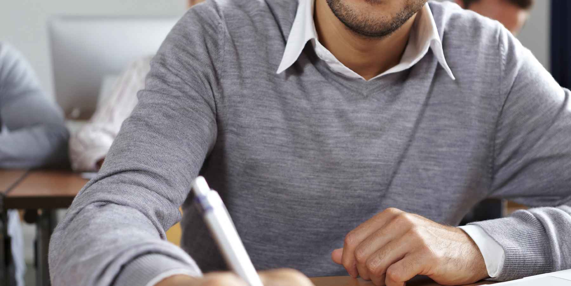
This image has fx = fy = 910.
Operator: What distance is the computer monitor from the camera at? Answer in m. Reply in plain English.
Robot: In this image, the depth of the computer monitor is roughly 3.1 meters.
